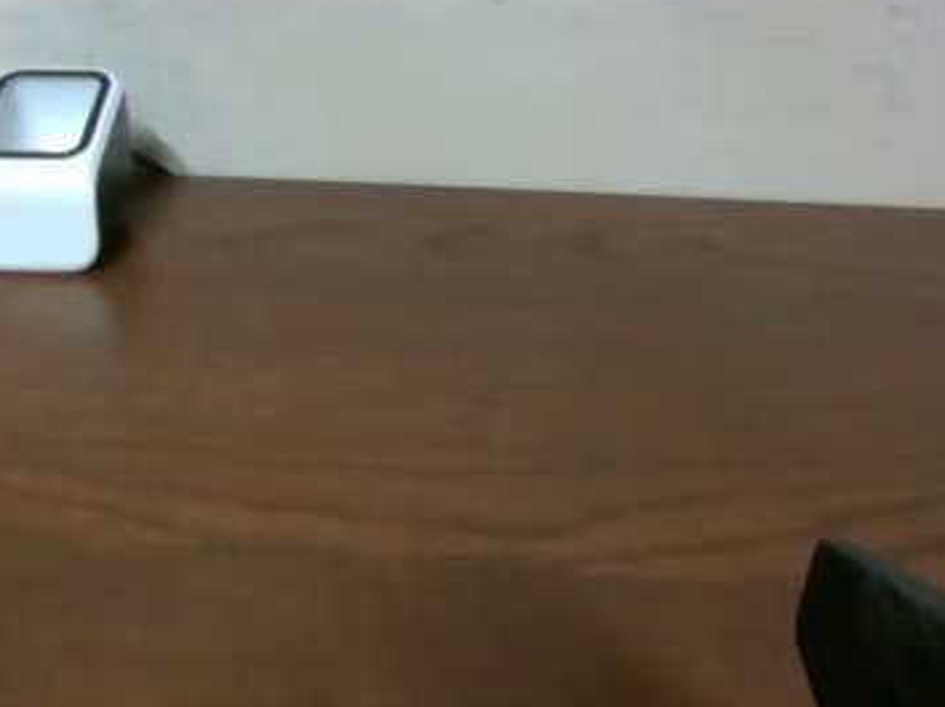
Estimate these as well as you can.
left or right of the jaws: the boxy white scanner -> left
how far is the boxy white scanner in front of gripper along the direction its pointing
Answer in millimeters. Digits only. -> 386
